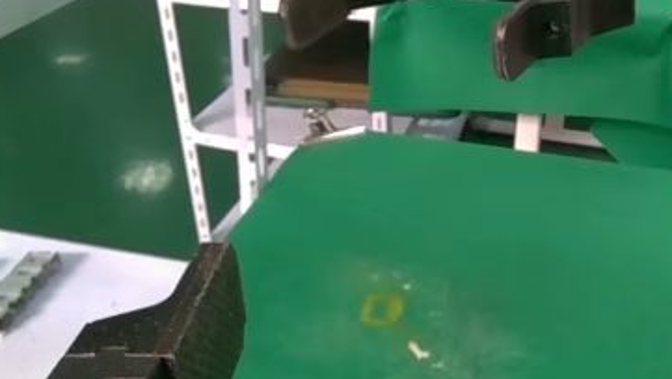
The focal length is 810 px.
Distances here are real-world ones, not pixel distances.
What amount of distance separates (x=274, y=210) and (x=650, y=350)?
1.182 feet

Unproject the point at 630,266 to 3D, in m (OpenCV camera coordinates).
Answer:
(0.260, 0.068, 0.688)

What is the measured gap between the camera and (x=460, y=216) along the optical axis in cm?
76.1

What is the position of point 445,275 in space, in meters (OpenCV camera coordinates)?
(0.095, 0.074, 0.684)

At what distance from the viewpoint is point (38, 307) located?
844 millimetres

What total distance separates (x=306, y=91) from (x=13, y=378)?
1.241 m

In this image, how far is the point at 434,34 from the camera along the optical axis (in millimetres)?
1487

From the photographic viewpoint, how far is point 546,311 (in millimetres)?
643

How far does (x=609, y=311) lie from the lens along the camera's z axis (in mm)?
640

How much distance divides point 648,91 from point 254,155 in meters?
0.886

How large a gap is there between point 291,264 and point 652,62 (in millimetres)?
976

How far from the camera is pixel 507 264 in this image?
2.281 feet

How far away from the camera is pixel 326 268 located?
697mm

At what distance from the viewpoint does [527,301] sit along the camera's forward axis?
2.140ft

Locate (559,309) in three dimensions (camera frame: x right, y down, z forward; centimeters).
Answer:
(18.3, 9.8, 64.2)

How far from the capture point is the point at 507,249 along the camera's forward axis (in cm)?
71.3
